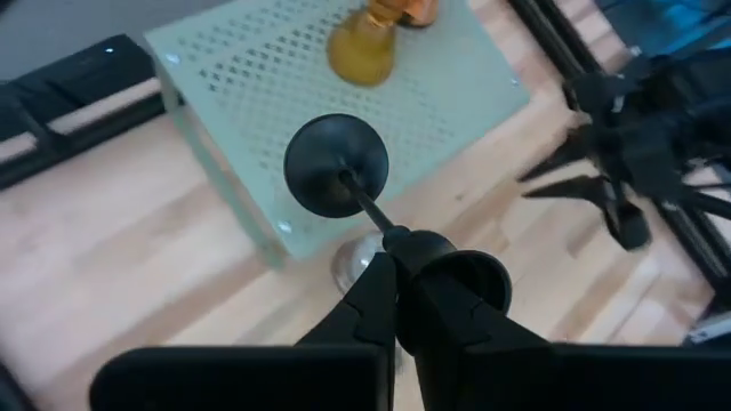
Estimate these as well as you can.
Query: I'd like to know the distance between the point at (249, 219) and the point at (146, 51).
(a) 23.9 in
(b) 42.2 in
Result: (a)
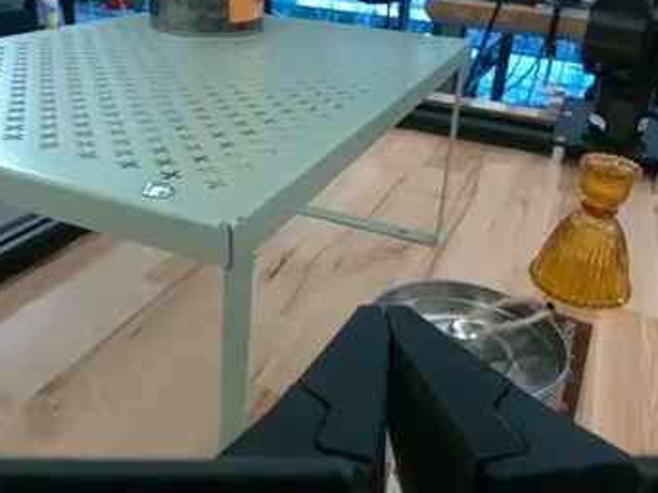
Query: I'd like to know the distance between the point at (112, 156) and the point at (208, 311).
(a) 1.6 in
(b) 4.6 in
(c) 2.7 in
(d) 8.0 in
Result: (d)
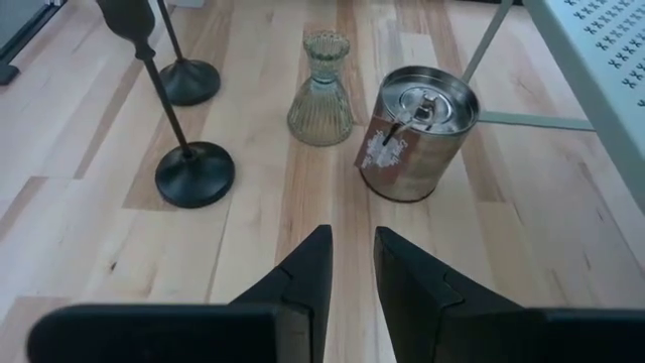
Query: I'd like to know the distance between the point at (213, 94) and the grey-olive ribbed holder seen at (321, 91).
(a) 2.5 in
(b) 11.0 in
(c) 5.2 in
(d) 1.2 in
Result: (c)
